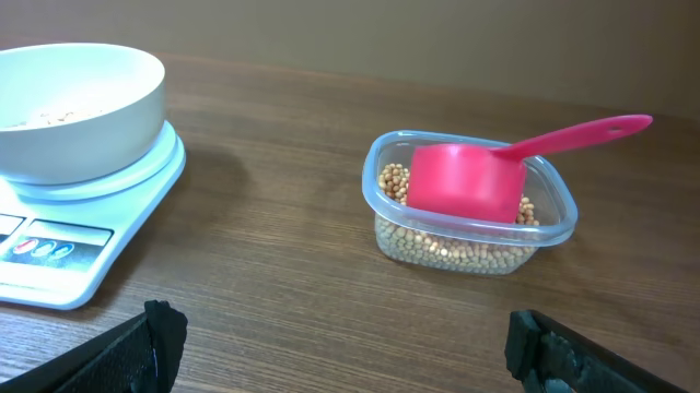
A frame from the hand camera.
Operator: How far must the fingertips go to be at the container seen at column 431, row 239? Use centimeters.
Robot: Roughly 18.2 cm
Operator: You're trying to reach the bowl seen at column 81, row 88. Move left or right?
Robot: Left
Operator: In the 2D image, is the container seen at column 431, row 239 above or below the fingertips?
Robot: Above
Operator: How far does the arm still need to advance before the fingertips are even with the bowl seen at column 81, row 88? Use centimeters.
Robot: Roughly 29.0 cm
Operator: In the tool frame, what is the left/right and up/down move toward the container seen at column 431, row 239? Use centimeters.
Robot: Right 6.2 cm; down 6.9 cm
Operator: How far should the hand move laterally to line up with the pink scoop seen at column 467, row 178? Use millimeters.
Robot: Right 82 mm
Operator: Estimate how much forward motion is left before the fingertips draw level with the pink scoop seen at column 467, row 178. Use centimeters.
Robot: Roughly 15.4 cm
